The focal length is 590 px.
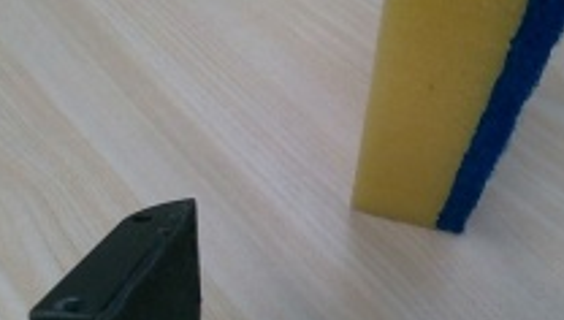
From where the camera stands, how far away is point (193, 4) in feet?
0.737

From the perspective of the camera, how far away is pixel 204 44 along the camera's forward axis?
0.697 ft

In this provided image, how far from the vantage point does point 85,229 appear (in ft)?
0.561

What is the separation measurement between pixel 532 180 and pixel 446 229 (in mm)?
35

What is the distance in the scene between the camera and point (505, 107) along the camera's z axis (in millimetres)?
120

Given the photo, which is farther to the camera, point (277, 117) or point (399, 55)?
point (277, 117)

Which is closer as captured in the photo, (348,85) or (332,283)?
(332,283)

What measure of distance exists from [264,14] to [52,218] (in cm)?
10.3

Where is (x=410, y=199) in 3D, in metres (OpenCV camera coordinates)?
(0.036, 0.011, 0.159)

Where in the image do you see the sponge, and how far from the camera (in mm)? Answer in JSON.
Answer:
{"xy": [484, 31], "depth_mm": 107}

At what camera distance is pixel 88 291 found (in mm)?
71

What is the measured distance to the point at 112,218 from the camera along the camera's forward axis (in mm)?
173

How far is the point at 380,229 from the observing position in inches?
6.63

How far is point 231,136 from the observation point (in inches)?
7.43

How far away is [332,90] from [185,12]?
0.064 meters

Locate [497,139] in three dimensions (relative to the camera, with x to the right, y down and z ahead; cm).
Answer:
(4.9, -0.5, 12.9)

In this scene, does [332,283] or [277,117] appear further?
[277,117]

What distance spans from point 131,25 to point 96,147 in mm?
54
